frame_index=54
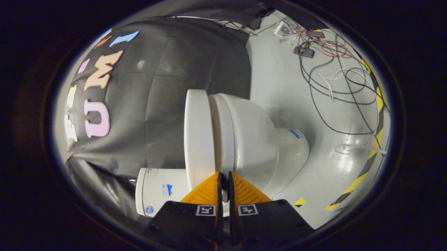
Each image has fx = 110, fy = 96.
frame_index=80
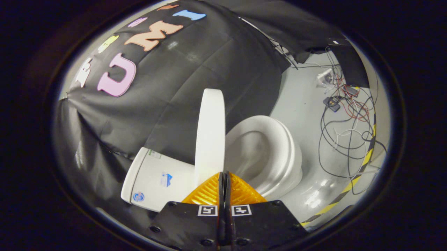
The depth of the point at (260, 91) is 767 millimetres.
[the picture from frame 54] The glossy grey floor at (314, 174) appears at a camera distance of 307 millimetres.
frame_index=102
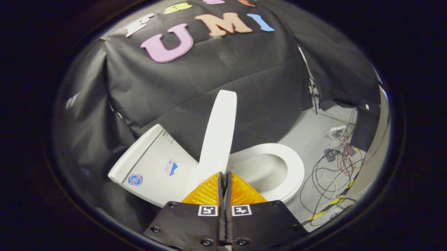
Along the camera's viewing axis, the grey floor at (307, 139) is 823 millimetres out.
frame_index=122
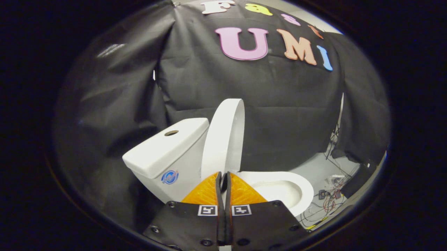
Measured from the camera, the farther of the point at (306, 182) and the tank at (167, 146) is the point at (306, 182).
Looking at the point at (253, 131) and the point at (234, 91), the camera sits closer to the point at (234, 91).
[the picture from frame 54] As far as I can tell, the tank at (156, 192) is 349 millimetres from the camera.
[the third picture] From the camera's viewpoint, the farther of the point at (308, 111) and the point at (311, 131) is the point at (308, 111).
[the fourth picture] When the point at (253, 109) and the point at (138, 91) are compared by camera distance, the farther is the point at (253, 109).
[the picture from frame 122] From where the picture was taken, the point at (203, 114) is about 645 millimetres away.
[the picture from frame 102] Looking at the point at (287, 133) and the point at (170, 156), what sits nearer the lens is the point at (170, 156).
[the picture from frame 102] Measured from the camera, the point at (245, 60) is 576 millimetres away.
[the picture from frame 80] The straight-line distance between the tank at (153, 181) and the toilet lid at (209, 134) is 378 millimetres.
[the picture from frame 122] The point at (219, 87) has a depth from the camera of 592 millimetres.
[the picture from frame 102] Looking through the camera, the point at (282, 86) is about 716 millimetres away.
